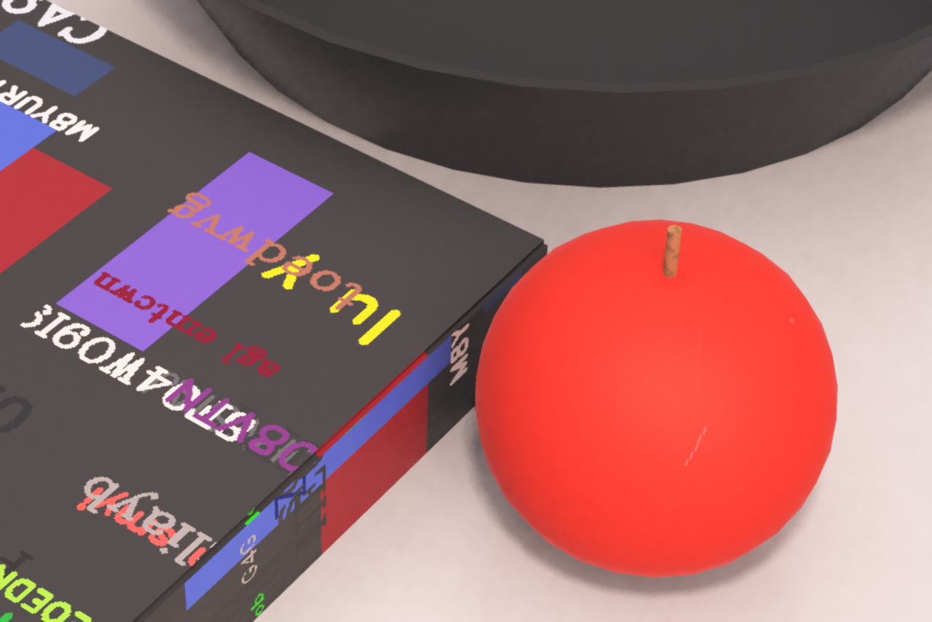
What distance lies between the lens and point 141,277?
47.6 cm

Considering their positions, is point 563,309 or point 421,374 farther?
point 421,374

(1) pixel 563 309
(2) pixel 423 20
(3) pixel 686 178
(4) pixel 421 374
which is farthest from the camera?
(2) pixel 423 20

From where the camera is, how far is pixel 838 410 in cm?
49.4

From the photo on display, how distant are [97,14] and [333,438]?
0.597 ft

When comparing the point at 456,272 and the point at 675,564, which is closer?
the point at 675,564

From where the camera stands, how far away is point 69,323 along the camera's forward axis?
1.529 ft

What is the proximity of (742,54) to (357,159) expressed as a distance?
11.7 centimetres

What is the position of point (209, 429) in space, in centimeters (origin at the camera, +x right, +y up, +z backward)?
(-4.7, -2.2, -44.6)

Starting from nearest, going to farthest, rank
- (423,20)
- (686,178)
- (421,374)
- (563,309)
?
(563,309) → (421,374) → (686,178) → (423,20)

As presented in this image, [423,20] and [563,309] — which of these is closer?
[563,309]

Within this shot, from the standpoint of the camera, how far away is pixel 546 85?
0.497 m

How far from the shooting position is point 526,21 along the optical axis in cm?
58.4

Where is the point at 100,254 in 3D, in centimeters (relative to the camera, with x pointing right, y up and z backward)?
(-7.3, 1.1, -48.1)

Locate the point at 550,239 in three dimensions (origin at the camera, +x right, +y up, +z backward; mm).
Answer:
(19, 16, -531)

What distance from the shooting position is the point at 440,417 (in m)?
0.480

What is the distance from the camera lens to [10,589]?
0.416m

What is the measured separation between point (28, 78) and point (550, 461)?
0.164 m

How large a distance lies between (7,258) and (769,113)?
163mm

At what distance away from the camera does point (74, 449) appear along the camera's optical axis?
44.1 centimetres

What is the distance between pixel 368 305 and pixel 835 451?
0.098 m

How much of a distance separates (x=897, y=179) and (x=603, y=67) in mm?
74

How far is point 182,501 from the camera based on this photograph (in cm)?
43.3
